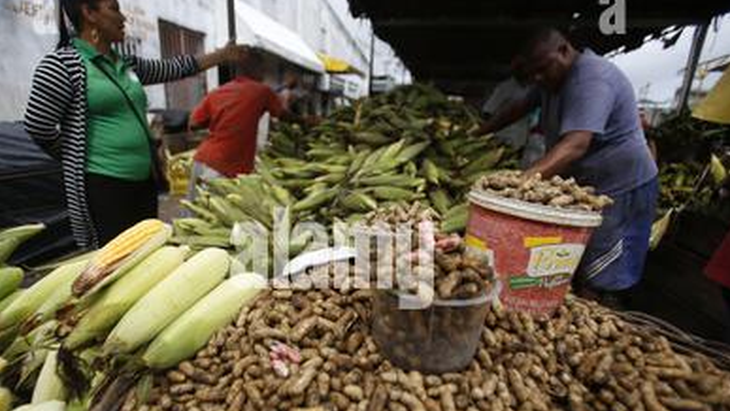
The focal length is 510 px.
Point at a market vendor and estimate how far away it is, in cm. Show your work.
Location: (593, 153)
Endpoints: (551, 29), (634, 283)
Span in pixels = √((634 - 551)² + (283 - 29)²) = 267 px
Physical span ≈ 85.5 cm
Distance from the camera = focal length · physical span / span in pixels = 510 · 85.5 / 267 = 163.3 cm
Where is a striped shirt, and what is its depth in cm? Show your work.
Location: (70, 119)
Endpoints: (76, 242), (127, 57)
Span in pixels = √((127 - 76)² + (242 - 57)²) = 192 px
Physical span ≈ 60.0 cm
Distance from the camera = focal length · physical span / span in pixels = 510 · 60.0 / 192 = 159.4 cm
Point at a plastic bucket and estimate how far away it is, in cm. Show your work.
Location: (529, 247)
Endpoints: (468, 197), (570, 281)
Span in pixels = √((570 - 468)² + (281 - 197)²) = 132 px
Physical span ≈ 29.0 cm
Distance from the camera = focal length · physical span / span in pixels = 510 · 29.0 / 132 = 112.0 cm
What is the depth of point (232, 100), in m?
2.445
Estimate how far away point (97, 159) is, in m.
1.702
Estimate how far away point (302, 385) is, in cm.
89.1
